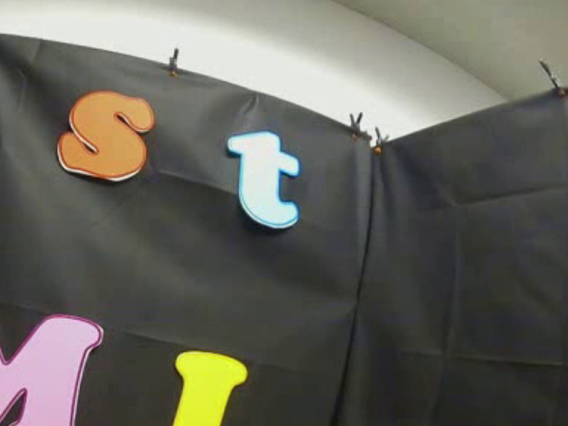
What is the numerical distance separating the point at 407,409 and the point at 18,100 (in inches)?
46.50

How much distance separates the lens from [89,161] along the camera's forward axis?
1.00 metres

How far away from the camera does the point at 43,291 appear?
815 millimetres

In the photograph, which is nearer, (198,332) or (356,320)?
(198,332)

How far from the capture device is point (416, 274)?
1160 mm

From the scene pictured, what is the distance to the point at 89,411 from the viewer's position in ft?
2.49

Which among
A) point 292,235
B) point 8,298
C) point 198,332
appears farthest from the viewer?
point 292,235

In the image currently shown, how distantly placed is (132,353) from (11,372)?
0.798ft

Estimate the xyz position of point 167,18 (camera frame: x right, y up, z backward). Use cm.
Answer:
(-34.3, 85.2, -164.8)

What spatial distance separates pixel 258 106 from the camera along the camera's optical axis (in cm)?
137.7

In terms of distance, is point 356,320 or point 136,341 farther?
point 356,320

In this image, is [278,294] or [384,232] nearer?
[278,294]

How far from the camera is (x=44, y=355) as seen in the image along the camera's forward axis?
2.483 feet

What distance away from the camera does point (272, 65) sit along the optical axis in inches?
70.59

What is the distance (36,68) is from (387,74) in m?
1.68

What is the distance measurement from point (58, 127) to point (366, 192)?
875 mm

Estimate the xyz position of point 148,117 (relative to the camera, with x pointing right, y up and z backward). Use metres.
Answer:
(-0.313, 0.274, -1.129)

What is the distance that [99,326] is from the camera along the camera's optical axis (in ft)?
2.76

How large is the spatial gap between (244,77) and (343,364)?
109.9 centimetres

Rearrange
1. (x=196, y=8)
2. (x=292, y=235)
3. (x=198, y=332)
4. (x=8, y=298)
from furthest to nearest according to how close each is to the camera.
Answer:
(x=196, y=8), (x=292, y=235), (x=198, y=332), (x=8, y=298)

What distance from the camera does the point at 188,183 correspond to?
3.611 ft

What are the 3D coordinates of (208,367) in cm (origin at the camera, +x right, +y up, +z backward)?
(-14.6, -35.9, -92.2)

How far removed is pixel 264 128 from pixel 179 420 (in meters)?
0.89
